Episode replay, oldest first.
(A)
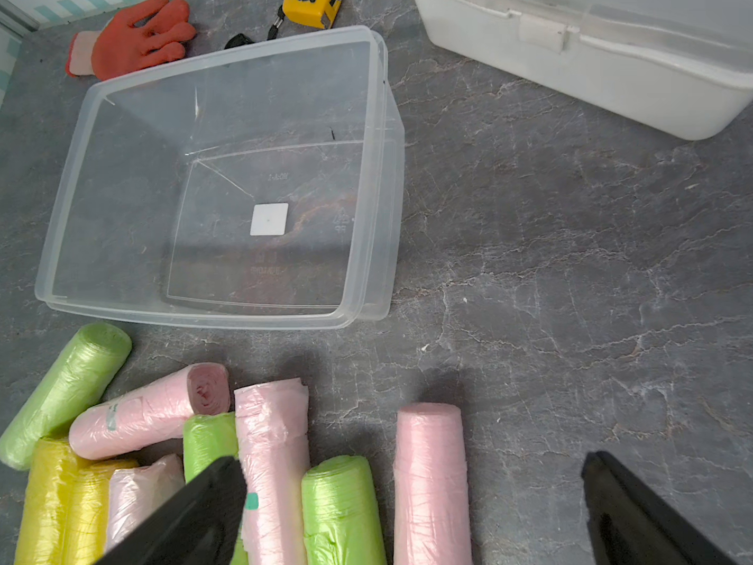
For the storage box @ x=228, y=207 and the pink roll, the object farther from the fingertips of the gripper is the storage box.
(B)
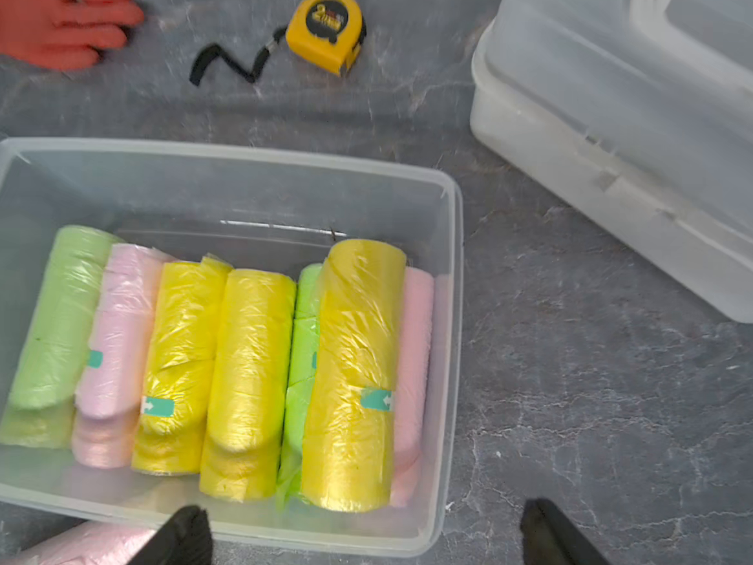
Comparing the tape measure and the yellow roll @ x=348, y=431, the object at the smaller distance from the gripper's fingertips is the yellow roll.
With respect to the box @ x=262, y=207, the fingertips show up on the right side of the frame.
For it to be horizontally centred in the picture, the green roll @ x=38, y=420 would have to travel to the right.
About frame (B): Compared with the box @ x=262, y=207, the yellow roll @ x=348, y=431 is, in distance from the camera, closer.
